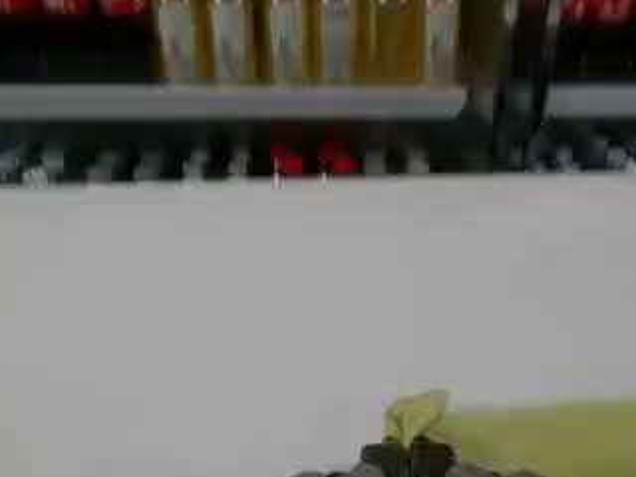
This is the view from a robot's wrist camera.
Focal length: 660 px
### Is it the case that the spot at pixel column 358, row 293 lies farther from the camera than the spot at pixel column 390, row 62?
No

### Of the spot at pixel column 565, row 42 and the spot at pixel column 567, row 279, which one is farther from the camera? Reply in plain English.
Probably the spot at pixel column 565, row 42.

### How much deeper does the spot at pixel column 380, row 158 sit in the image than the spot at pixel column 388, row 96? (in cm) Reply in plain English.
That's about 18.3cm.

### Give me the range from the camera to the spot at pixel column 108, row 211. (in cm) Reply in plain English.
Around 42.7cm.

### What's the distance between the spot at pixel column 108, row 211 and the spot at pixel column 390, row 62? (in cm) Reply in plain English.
Estimated: 62.5cm.

